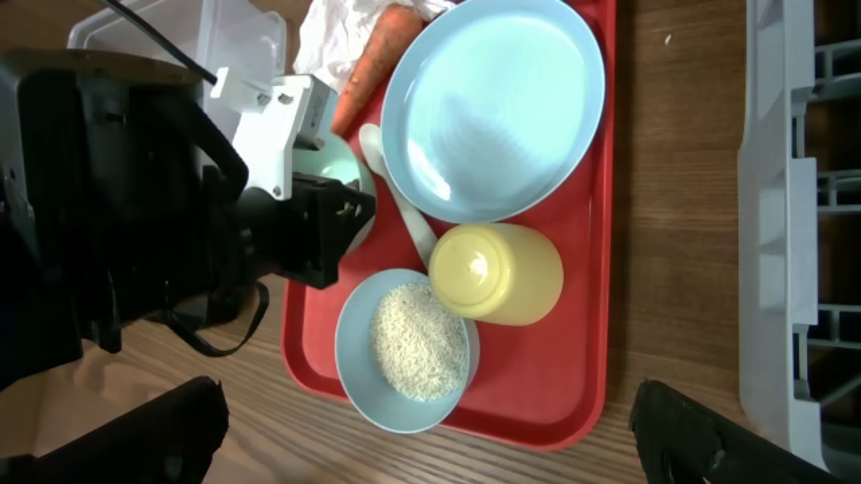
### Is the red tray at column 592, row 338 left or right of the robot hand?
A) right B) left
A) right

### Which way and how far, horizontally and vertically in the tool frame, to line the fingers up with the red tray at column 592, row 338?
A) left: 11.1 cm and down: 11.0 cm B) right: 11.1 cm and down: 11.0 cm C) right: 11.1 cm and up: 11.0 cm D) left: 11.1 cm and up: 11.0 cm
B) right: 11.1 cm and down: 11.0 cm

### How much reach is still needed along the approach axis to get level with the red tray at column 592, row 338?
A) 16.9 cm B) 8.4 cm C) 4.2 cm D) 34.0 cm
A) 16.9 cm

